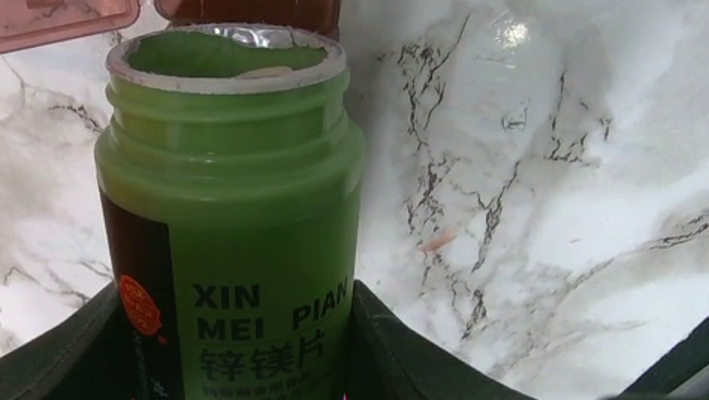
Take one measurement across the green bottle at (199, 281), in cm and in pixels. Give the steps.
Actual span ≈ 4.4 cm
Opposite edges: (117, 281), (352, 281)
Span in the image = 352 − 117 = 235 px
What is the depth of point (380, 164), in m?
0.168
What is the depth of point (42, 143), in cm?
18.8
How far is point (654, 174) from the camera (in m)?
0.153
